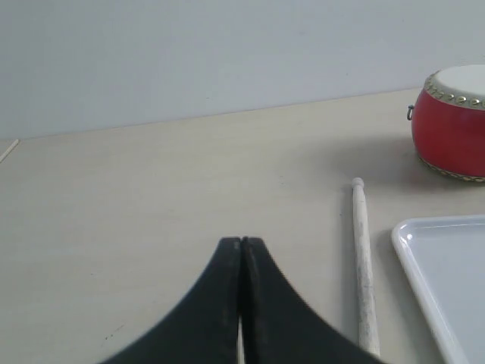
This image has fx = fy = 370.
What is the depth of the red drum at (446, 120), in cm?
42.6
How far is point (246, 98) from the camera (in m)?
0.665
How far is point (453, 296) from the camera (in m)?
0.309
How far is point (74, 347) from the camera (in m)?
0.308
